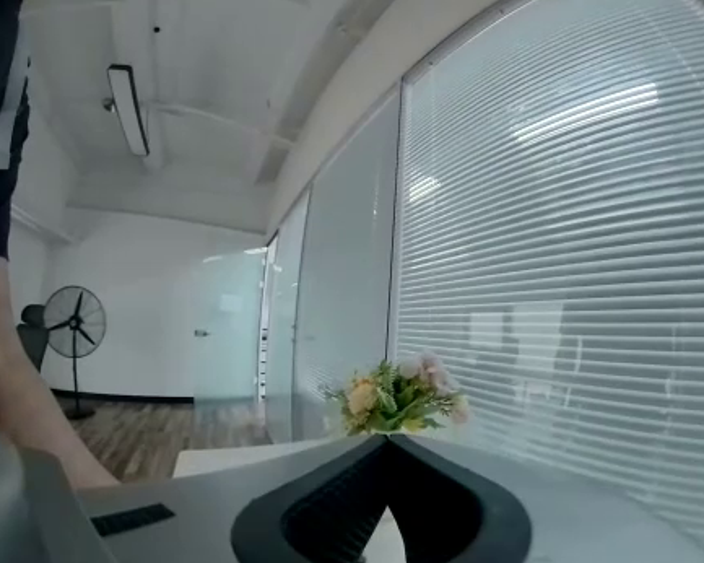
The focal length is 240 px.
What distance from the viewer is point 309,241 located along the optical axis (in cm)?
160.8

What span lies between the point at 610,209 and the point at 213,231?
364.6cm

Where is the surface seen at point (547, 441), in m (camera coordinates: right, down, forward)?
(0.362, 0.303, 0.314)

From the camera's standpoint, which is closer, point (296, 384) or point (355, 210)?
point (355, 210)

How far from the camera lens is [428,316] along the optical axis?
64.6 centimetres

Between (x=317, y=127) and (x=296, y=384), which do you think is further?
(x=317, y=127)

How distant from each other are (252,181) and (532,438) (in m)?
3.967

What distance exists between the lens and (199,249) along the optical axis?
117.95 inches

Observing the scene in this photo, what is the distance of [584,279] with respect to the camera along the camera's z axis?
31.7 cm

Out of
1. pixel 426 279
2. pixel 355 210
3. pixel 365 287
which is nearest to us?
pixel 426 279

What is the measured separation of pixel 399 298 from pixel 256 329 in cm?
275.6

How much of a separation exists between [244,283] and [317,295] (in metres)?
2.150

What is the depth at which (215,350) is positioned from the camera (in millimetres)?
2815

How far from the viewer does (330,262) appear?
49.65 inches

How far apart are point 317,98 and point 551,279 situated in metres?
2.696

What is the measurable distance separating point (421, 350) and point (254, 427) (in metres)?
2.377

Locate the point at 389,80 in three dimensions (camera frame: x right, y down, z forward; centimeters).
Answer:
(14.2, -99.1, 104.1)

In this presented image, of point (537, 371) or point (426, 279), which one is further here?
point (426, 279)

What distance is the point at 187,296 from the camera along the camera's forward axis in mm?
2823

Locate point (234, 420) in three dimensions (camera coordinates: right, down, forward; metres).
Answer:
(-1.305, 1.435, 2.338)

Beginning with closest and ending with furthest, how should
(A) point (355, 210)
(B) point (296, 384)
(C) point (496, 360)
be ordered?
(C) point (496, 360) → (A) point (355, 210) → (B) point (296, 384)

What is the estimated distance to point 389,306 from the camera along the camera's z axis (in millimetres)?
797

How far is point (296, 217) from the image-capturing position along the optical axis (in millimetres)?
2041
